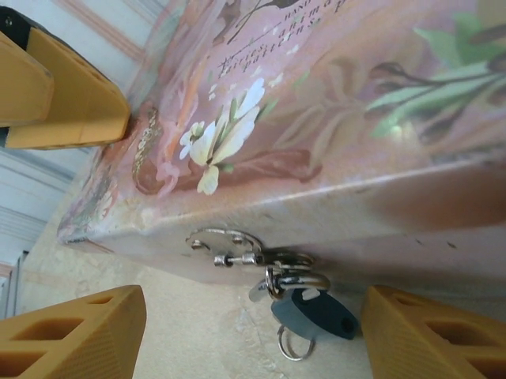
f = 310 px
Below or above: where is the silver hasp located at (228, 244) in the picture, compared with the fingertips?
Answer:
above
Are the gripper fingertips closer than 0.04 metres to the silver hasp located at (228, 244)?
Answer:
yes
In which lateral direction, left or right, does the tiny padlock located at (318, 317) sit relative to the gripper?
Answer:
right
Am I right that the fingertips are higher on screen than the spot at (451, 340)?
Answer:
yes
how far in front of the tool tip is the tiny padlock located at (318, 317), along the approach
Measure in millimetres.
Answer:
about 5 millimetres
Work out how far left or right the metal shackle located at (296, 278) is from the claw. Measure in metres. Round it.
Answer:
right 0.01 metres
